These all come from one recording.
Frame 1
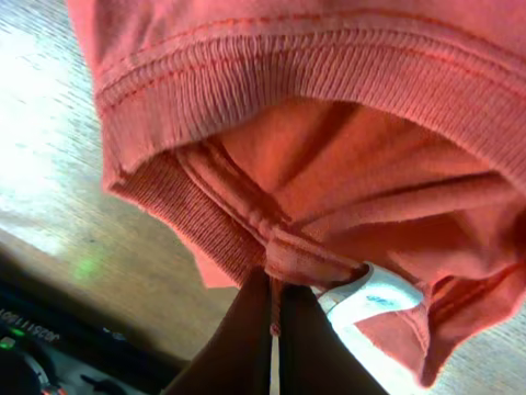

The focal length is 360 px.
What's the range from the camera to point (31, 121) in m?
0.193m

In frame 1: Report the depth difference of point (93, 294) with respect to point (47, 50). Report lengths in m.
0.069m

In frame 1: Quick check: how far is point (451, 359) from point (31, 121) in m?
0.278m

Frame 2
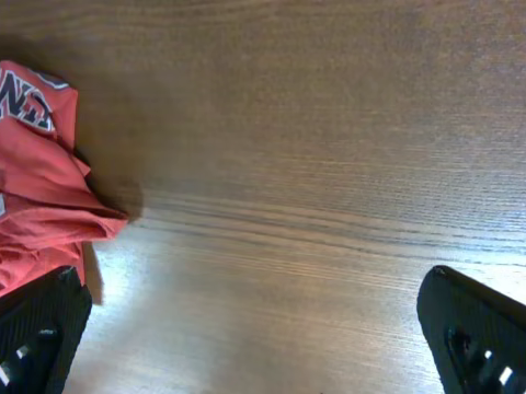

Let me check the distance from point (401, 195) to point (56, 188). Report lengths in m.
0.293m

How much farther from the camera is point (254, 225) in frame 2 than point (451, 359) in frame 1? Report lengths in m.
0.087m

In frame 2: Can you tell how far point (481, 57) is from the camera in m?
0.225m

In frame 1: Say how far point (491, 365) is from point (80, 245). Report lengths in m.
0.264m

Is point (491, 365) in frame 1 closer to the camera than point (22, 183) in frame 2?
yes

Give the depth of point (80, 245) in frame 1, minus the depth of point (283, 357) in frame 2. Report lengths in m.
-0.103m

